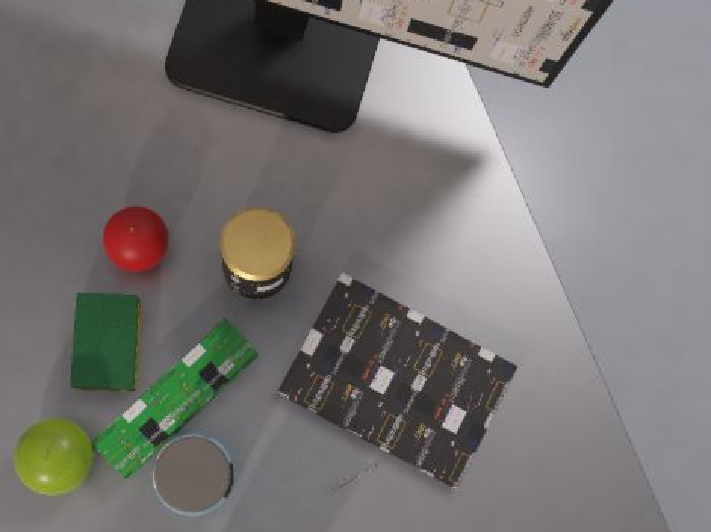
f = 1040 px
Does the can seen at (x=257, y=253) appear deeper in the image than the spot at pixel (x=643, y=342)? Reply YES or NO.
NO

How far is the can seen at (x=257, y=253) to the spot at pixel (x=220, y=478)? In cm, please. Answer in a sentence.
From the can seen at (x=257, y=253) to the spot at pixel (x=220, y=478) it is 21.9 centimetres.

Depth difference? the spot at pixel (x=530, y=91) vs. the spot at pixel (x=220, y=478). In cm, please. Answer in a sentence.
Relative to the camera, the spot at pixel (x=530, y=91) is deeper than the spot at pixel (x=220, y=478) by 91.8 centimetres.

Guess how far the spot at pixel (x=117, y=307) is from the lens. In cm, please. Answer in a sentence.
The camera is separated from the spot at pixel (x=117, y=307) by 106.3 centimetres.

How far away does the spot at pixel (x=306, y=118) sit from the point where this was shot? In cm, please. Answer in a sentence.
From where the picture was taken, the spot at pixel (x=306, y=118) is about 114.4 centimetres away.

What's the distance to the spot at pixel (x=513, y=68) from the camera position? In cm, please. Answer in a sentence.
Relative to the camera, the spot at pixel (x=513, y=68) sits at a depth of 106.6 centimetres.

Compute the depth of the spot at pixel (x=195, y=67) in camera coordinates. In cm, please. Answer in a sentence.
The distance between the camera and the spot at pixel (x=195, y=67) comes out to 114.4 centimetres.

